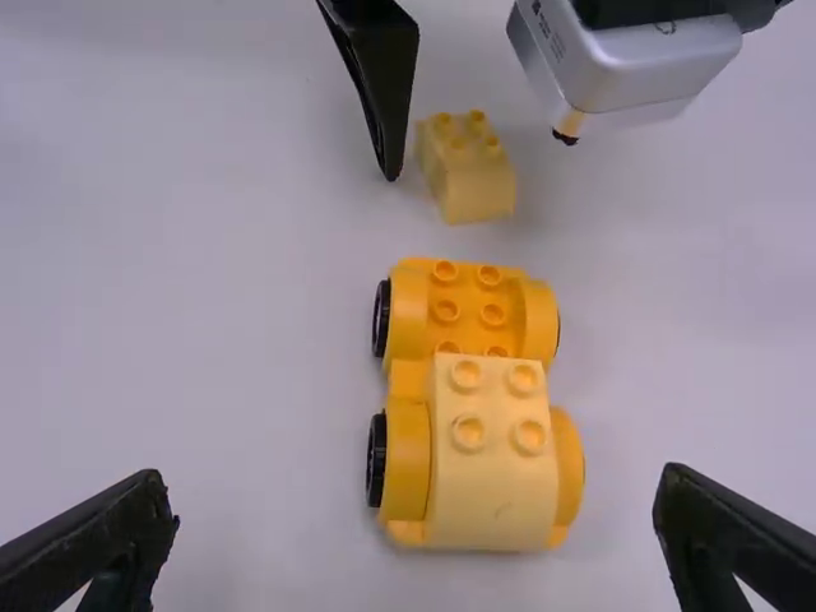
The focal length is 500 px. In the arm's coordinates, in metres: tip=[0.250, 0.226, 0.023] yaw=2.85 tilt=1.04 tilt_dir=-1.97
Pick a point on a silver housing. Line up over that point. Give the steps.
Silver housing: at (625, 65)
Spot straight below the gripper: (383, 537)
Gap right in the image: about 0.041 m
Gap up in the image: about 0.084 m
Image right, in the arm's axes = (cos(yaw), sin(yaw)) = (cos(2.85), sin(2.85)) = (-0.958, 0.287)
Image up, in the arm's axes = (-sin(yaw), cos(yaw)) = (-0.287, -0.958)
Move = gap right * image right + gap up * image up = 0.041 * (-0.958, 0.287) + 0.084 * (-0.287, -0.958) = (-0.063, -0.069) m
Target = tip + move = (0.250, 0.226) + (-0.063, -0.069) = (0.187, 0.157) m
Distance to move = sqrt((-0.063)^2 + (-0.069)^2) = 0.093 m
Lined up before the move (within 0.02 m)? 0.093 >= 0.02, so no
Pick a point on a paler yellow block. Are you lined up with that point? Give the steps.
Paler yellow block: at (491, 490)
Spot straight below the gripper: (383, 537)
Gap right in the image: about 0.025 m
Gap up in the image: about 0.008 m
Image right, in the arm's axes = (cos(yaw), sin(yaw)) = (cos(2.85), sin(2.85)) = (-0.958, 0.287)
Image up, in the arm's axes = (-sin(yaw), cos(yaw)) = (-0.287, -0.958)
Move = gap right * image right + gap up * image up = 0.025 * (-0.958, 0.287) + 0.008 * (-0.287, -0.958) = (-0.026, 0.000) m
Target = tip + move = (0.250, 0.226) + (-0.026, 0.000) = (0.224, 0.226) m
Distance to move = sqrt((-0.026)^2 + 0.000^2) = 0.026 m
Lined up (within 0.02 m)? 0.026 >= 0.02, so no
